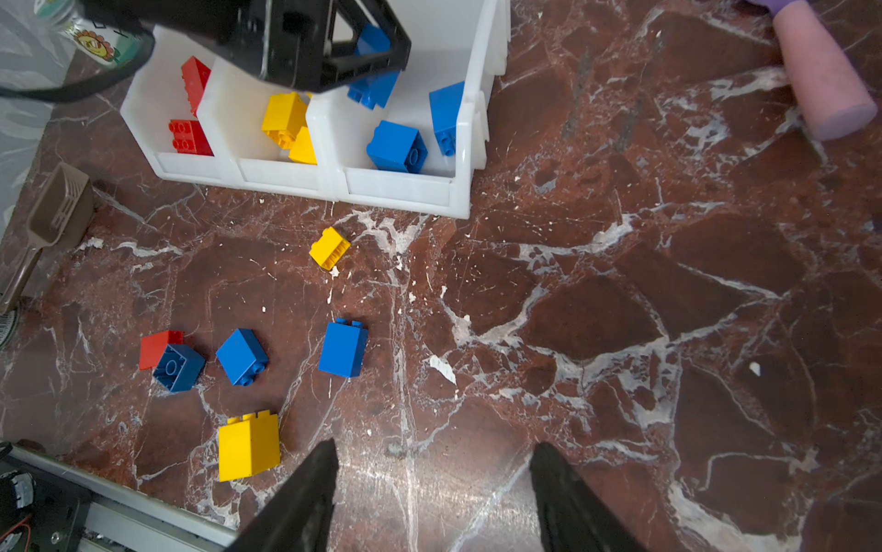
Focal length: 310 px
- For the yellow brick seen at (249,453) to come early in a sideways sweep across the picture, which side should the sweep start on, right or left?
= left
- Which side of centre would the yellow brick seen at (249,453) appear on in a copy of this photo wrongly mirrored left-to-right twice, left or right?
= left
